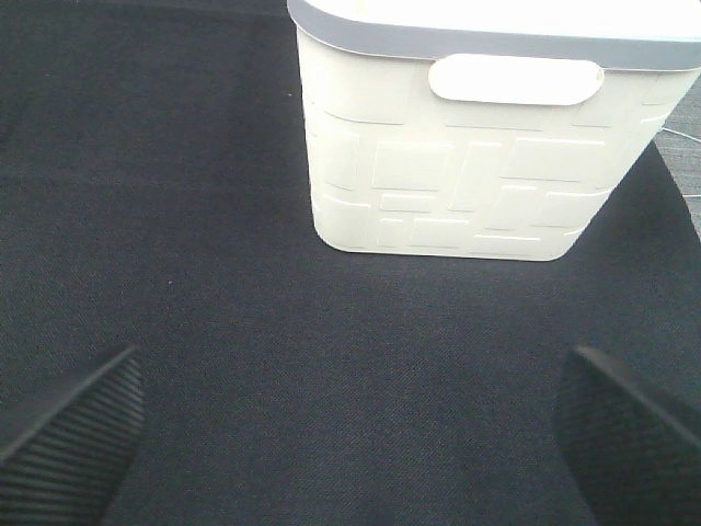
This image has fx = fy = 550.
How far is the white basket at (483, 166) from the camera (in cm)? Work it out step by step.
Physical size ≈ 20.5 cm
Edges: (306, 130), (658, 130)
Size in pixels = 658 − 306 = 352 px
Distance = focal length × physical size / size in pixels = 550 × 20.5 / 352 = 32.0 cm
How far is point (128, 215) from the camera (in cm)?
42.8
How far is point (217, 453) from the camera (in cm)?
32.2
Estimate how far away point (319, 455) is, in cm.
32.5
